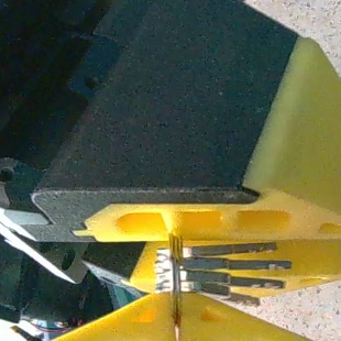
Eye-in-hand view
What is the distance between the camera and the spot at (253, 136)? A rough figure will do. 0.07m
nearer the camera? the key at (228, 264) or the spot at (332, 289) the key at (228, 264)
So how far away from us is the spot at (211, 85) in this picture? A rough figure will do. 0.08m
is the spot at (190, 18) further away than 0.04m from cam yes
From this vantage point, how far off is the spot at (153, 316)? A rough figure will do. 0.08m
